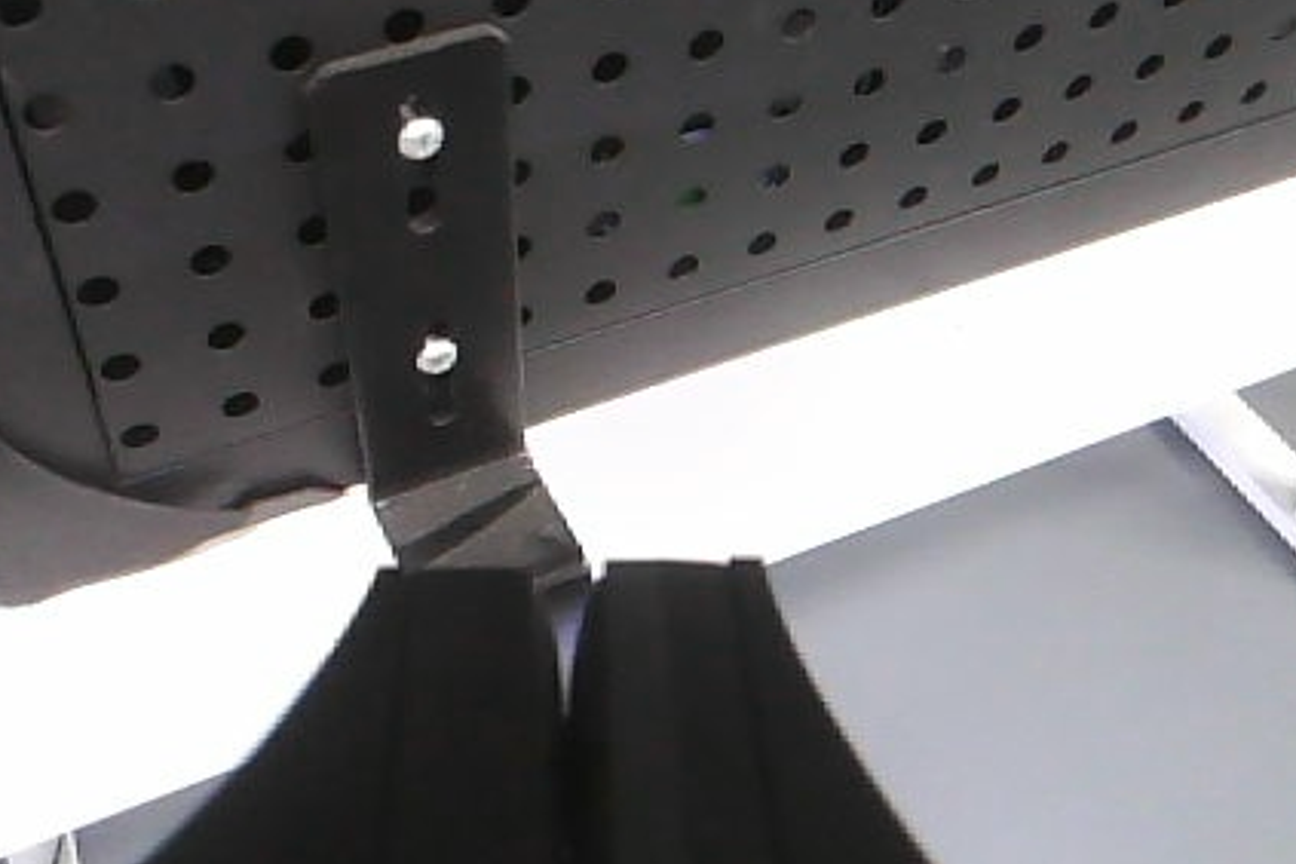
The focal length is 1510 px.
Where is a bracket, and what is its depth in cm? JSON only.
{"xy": [412, 151], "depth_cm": 21.9}
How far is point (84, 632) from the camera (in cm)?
25.4
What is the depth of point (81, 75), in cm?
19.4
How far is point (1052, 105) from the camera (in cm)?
27.8
